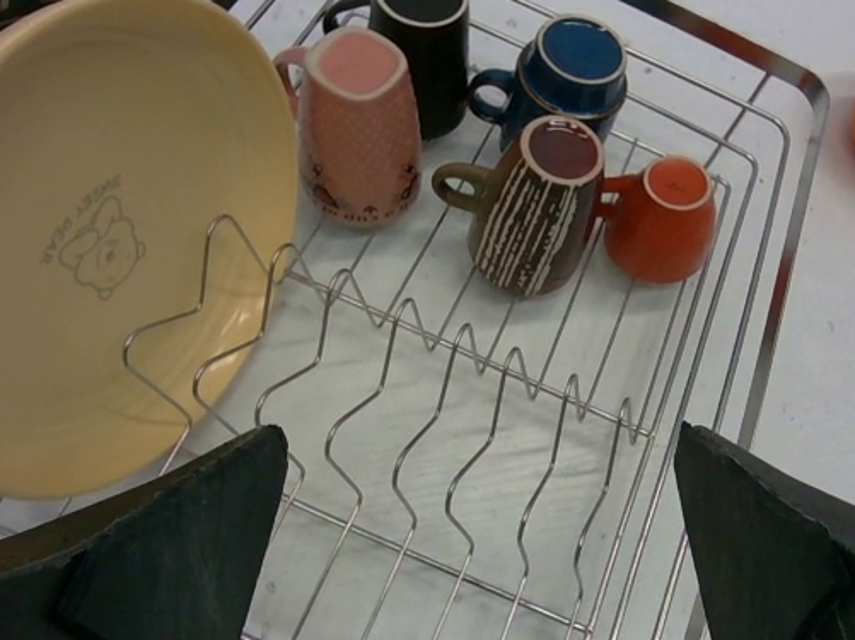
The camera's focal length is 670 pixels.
### Which vertical edge of the frame is not the closest one to the plate at (122, 118), left or right?
right

### To fix the centring error on the plate at (122, 118), should the camera be rotated right or left?
left

